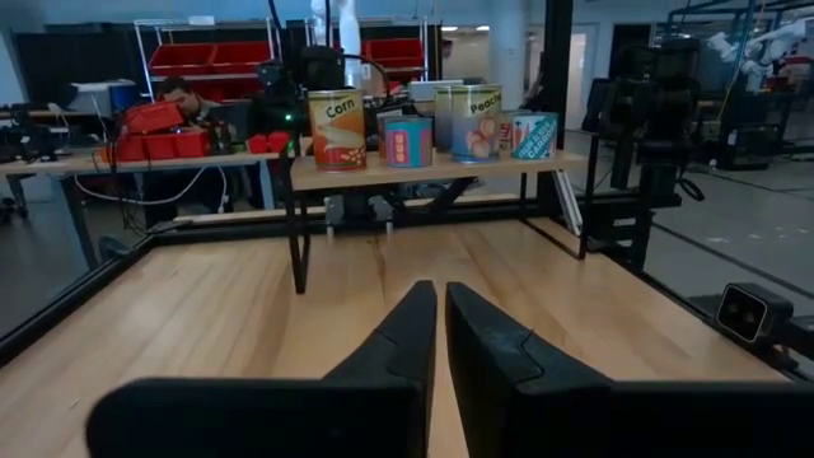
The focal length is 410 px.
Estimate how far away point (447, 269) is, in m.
0.59
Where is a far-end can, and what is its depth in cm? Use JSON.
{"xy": [408, 129], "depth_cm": 51.9}
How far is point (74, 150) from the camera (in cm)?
234.5
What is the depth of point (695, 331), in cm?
42.5
